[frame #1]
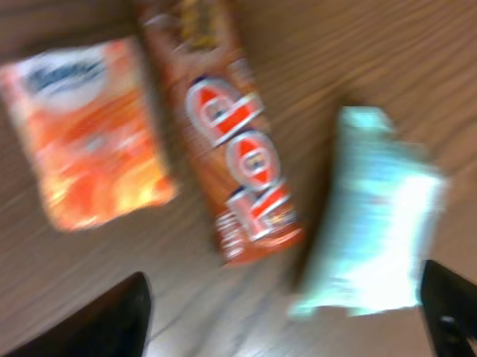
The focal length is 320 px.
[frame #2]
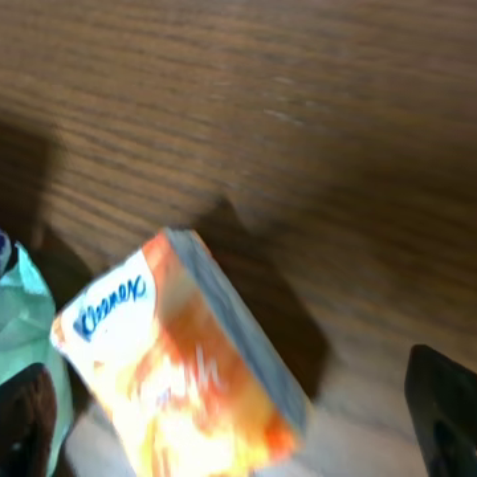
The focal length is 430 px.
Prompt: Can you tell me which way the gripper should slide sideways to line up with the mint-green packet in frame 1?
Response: right

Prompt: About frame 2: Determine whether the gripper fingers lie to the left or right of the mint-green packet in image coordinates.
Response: right

